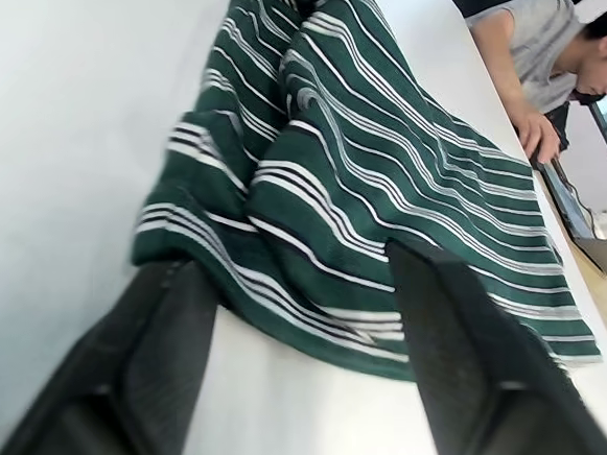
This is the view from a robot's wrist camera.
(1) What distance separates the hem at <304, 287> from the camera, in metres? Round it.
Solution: 0.11
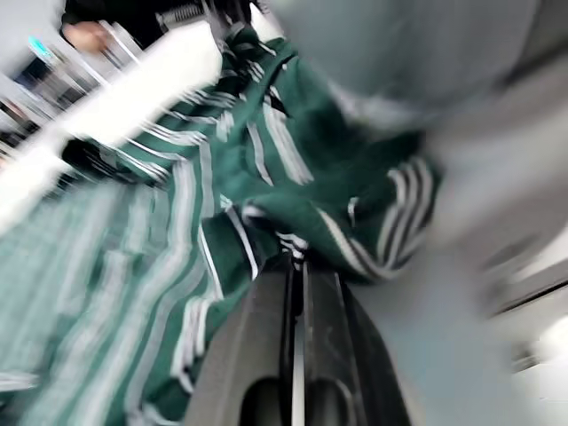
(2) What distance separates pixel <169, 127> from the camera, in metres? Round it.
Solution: 0.24
